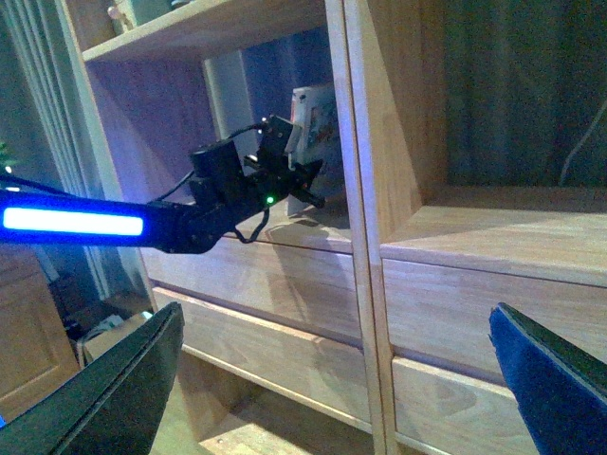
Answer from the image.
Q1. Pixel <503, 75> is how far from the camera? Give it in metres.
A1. 0.627 meters

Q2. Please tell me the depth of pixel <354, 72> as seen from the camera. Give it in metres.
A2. 0.403 meters

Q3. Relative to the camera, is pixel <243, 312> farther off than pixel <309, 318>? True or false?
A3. True

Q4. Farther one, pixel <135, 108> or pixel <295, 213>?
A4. Pixel <135, 108>

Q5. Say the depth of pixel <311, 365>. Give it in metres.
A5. 0.634 meters

